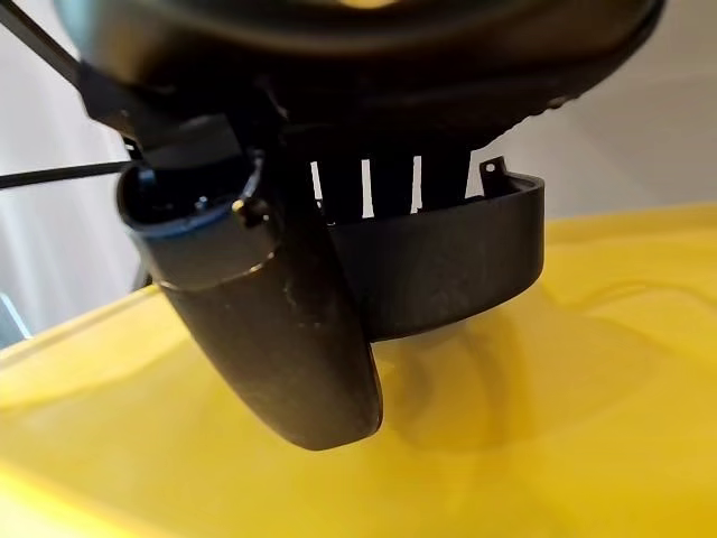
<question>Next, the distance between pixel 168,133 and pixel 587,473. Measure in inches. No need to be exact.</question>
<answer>5in</answer>
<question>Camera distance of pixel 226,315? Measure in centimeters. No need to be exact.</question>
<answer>6cm</answer>
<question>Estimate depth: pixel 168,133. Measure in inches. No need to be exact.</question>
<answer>2in</answer>
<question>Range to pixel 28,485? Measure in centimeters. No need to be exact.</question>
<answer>15cm</answer>
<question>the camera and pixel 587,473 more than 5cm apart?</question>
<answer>yes</answer>
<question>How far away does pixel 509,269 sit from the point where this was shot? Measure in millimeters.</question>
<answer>89mm</answer>
